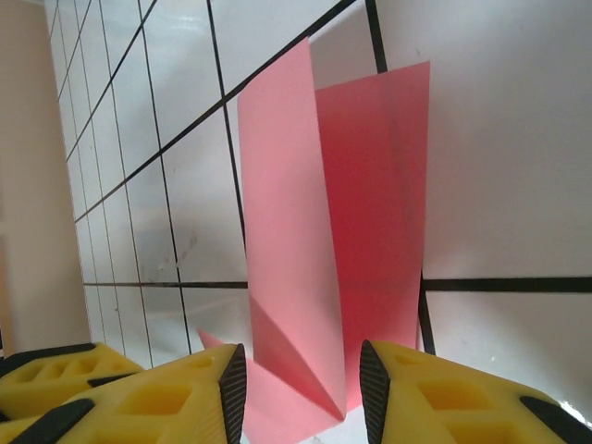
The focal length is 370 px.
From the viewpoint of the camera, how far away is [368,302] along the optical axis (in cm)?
13.1

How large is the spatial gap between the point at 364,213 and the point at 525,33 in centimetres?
6.7

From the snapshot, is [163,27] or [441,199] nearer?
[441,199]

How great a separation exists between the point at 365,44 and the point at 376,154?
3.7 centimetres

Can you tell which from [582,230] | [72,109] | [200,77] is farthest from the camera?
[72,109]

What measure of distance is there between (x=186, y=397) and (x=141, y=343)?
335 millimetres

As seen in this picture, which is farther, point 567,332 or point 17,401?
point 17,401

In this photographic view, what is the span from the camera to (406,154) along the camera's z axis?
0.115m

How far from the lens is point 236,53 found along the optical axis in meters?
0.182

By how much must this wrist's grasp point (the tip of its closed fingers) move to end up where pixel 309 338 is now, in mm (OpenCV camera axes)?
(4, 13, 62)

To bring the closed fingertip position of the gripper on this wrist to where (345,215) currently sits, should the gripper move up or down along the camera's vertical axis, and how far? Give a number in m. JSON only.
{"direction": "up", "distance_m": 0.038}

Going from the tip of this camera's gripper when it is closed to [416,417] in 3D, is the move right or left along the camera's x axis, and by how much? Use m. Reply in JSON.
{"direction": "right", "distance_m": 0.017}

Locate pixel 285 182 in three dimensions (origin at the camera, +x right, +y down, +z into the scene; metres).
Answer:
(-0.004, -0.019, 0.159)

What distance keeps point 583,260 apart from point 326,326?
0.291ft

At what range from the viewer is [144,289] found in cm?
33.7

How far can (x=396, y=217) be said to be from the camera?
0.120m

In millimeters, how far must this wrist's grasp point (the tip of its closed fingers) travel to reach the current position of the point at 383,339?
45

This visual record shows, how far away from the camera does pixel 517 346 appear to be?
0.096 meters

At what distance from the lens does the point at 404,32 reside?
0.366 feet

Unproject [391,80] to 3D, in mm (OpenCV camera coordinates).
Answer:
(31, -46, 116)

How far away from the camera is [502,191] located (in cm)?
9.5

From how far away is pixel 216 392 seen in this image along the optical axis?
6.9 cm

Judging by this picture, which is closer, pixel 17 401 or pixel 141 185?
pixel 17 401

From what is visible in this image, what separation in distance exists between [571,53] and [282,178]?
10.6cm

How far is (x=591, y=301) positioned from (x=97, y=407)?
0.105 m

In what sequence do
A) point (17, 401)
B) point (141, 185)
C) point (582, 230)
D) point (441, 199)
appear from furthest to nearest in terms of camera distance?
point (141, 185) > point (17, 401) > point (441, 199) > point (582, 230)

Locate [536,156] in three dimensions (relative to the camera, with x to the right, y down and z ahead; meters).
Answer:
(0.059, -0.017, 0.088)
